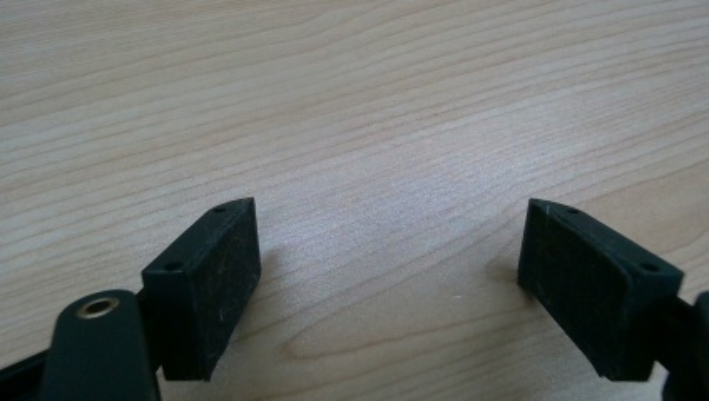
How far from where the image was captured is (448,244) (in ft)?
0.37

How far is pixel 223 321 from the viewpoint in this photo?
73 millimetres

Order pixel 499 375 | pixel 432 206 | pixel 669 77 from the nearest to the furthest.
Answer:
pixel 499 375, pixel 432 206, pixel 669 77

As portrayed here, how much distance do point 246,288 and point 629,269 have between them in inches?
3.05

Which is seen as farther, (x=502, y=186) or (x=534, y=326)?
(x=502, y=186)

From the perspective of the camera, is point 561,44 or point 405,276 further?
point 561,44

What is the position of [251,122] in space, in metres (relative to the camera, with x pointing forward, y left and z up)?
(0.133, 0.038, 0.029)

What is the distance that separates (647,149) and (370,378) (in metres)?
0.12

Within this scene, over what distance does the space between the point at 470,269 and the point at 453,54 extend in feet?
0.30

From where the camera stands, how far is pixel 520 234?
0.373 ft

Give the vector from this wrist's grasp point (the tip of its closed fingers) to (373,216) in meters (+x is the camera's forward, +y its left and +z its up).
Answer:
(0.002, 0.004, 0.003)

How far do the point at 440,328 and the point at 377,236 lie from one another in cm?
3.2

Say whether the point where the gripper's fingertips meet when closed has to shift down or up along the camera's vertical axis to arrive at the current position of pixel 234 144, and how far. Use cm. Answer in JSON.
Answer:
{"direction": "up", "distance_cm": 2.7}

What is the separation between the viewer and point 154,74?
145 millimetres

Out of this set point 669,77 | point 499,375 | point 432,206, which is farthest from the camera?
point 669,77

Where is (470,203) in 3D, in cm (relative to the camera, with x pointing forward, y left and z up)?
(11.8, -3.8, -0.1)

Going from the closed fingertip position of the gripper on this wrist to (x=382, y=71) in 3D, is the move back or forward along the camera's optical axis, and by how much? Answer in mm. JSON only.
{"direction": "forward", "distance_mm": 32}

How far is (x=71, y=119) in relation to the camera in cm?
13.4

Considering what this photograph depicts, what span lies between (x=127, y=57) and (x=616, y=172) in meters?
0.19

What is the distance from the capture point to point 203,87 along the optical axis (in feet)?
0.46

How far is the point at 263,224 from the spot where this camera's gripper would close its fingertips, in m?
0.04

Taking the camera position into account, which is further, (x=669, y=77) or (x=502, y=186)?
(x=669, y=77)

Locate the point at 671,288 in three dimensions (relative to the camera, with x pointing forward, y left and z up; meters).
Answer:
(0.060, -0.053, -0.015)

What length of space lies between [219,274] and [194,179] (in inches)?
2.40

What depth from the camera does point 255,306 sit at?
0.10m

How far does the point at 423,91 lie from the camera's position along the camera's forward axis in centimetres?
14.1

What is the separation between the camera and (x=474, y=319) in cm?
10.1
